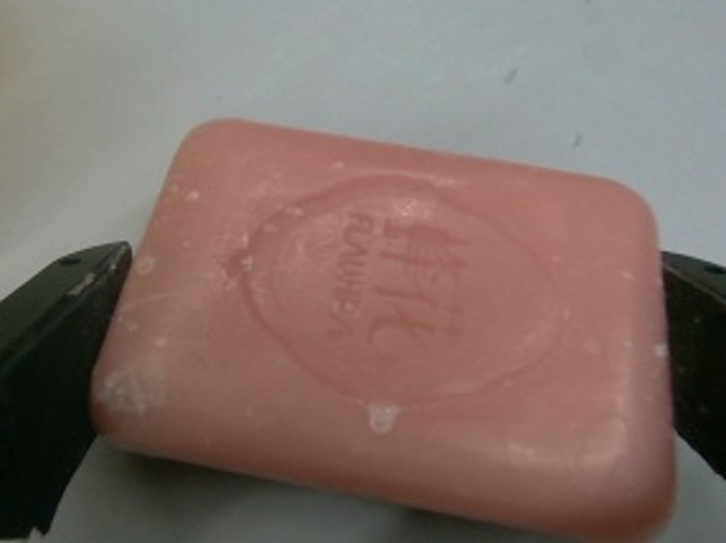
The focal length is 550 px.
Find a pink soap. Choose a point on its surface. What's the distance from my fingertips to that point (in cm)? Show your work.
Where the fingertips would meet: at (375, 270), depth ≈ 11.2 cm
Pink soap: at (387, 338), depth ≈ 6.8 cm
Ahead = object depth - fingertip depth = 6.8 - 11.2 = -4.4 cm
Right of the fingertips ≈ -0.3 cm
Down from the fingertips ≈ 0.6 cm
Total distance = sqrt(ahead^2 + right^2 + down^2) = sqrt((-4.4)^2 + (-0.3)^2 + 0.6^2) = 4.5 cm
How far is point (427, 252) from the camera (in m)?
0.07
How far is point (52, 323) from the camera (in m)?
0.07
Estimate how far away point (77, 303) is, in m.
0.07
